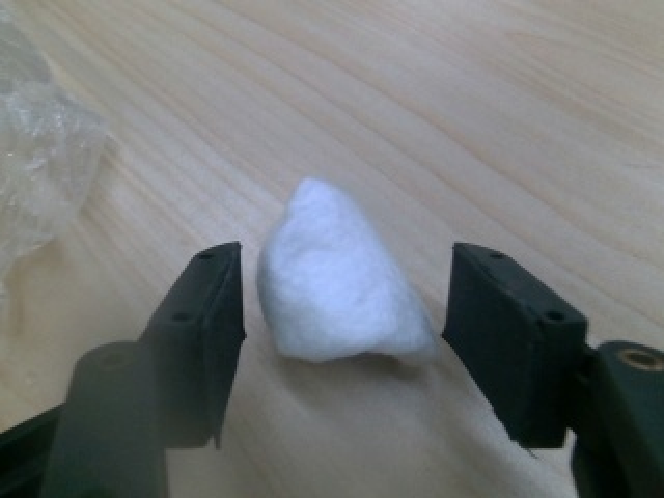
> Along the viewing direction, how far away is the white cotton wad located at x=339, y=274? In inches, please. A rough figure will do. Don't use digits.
Four inches
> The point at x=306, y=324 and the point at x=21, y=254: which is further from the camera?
The point at x=21, y=254
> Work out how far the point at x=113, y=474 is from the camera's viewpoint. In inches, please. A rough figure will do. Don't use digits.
Two inches
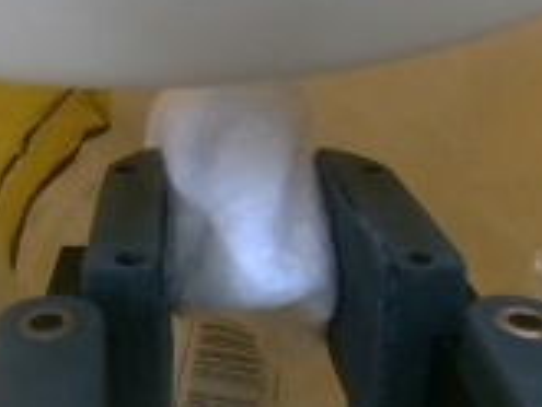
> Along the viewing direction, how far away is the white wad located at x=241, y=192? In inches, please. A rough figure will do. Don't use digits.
Four inches
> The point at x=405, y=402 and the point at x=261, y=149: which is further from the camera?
The point at x=261, y=149
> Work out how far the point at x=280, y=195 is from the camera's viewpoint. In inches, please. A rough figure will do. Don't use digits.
Four inches
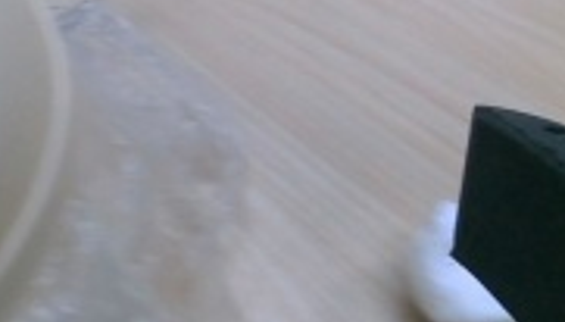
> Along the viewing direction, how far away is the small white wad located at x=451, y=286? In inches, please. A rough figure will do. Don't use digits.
Nine inches
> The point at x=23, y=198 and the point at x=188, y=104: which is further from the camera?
The point at x=188, y=104
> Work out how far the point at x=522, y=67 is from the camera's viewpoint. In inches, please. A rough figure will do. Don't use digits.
Thirteen inches
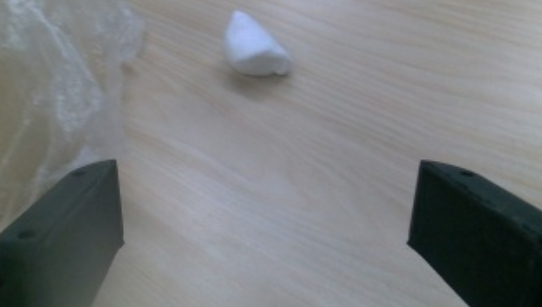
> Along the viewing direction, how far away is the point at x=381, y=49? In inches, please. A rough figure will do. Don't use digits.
Ten inches
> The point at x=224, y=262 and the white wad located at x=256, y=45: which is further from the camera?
The white wad located at x=256, y=45
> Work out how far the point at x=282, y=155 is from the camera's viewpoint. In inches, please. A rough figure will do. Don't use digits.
Nine inches
